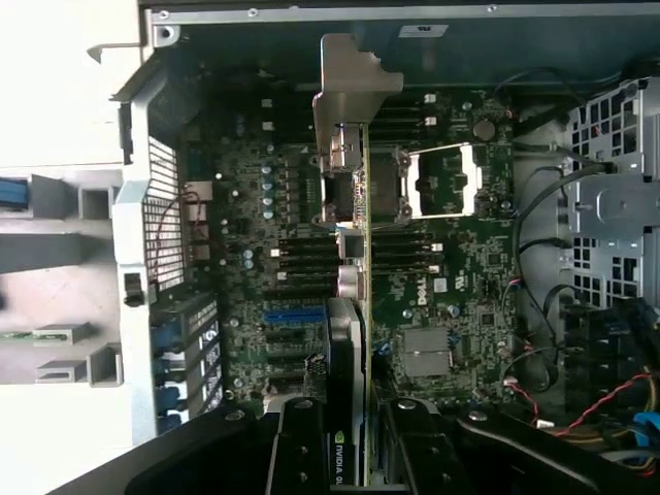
The estimated distance from point (503, 231) to the green motherboard located at (453, 279) is 6.8 cm.
As for point (156, 420) and the green motherboard located at (453, 279), the farther away is the green motherboard located at (453, 279).
Relative to the camera, point (85, 394) sits at a depth of 40.3 cm.
The depth of point (274, 270) is 38.3 cm.
